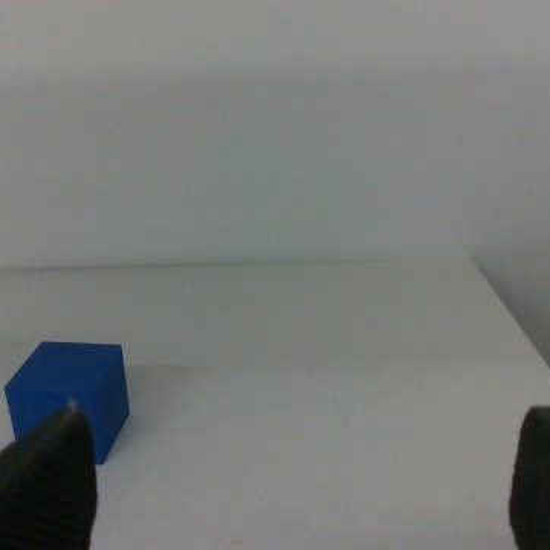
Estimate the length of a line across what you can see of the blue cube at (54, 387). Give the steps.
Physical size ~ 7.3 cm
Edges: (14, 374), (129, 411)
Size in the image = sqrt((129 - 14)**2 + (411 - 374)**2) = 121 px
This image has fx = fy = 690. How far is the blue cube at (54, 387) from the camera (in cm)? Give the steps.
Depth = focal length * physical size / size in the image = 690 * 7.3 / 121 = 41.6 cm
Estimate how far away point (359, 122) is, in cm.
61.0
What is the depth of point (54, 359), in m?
0.406
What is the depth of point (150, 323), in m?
0.552
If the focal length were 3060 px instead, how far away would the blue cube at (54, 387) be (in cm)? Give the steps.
Depth = focal length * physical size / size in the image = 3060 * 7.3 / 121 = 184.6 cm
